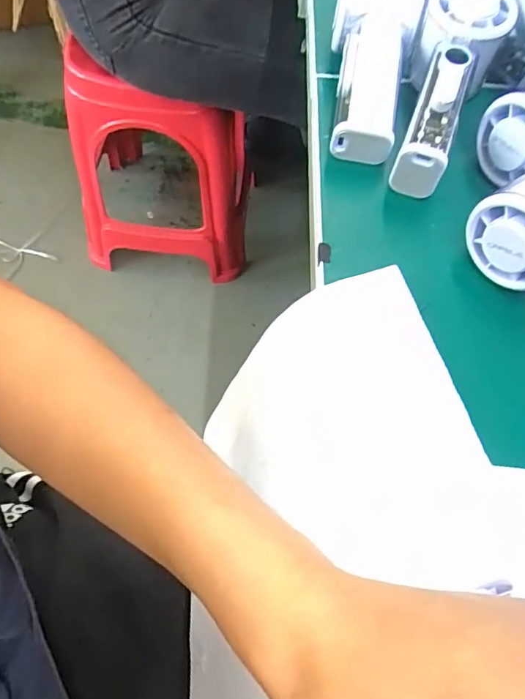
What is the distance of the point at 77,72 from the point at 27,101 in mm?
756

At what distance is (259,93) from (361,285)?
568mm

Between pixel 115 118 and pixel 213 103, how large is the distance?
17.6 cm

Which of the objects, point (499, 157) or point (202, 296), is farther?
point (202, 296)

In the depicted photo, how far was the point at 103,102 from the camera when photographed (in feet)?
2.681

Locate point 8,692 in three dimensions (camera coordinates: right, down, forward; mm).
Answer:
(-144, 195, 288)

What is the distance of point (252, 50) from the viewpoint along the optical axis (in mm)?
690

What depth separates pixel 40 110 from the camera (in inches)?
55.62

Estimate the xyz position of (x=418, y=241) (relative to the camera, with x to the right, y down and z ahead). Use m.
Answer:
(0.100, -0.069, 0.323)

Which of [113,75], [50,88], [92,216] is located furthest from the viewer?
[50,88]

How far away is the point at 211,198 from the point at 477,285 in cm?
75.2

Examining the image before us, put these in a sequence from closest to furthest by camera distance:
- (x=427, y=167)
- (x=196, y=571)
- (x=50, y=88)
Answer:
(x=196, y=571) < (x=427, y=167) < (x=50, y=88)

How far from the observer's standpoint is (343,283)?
298 millimetres

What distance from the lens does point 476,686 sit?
4.37 inches

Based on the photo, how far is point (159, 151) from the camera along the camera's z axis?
134.8 centimetres

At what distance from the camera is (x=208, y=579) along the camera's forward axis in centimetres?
15.7

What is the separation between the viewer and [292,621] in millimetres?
142

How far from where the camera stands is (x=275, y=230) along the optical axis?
1.189 m

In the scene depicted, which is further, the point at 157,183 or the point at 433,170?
the point at 157,183

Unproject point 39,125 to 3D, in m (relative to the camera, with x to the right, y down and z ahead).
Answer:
(-0.611, -0.613, 1.379)

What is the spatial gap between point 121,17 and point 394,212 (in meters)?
0.551

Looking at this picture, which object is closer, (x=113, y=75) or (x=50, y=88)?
(x=113, y=75)

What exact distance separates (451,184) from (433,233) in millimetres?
42
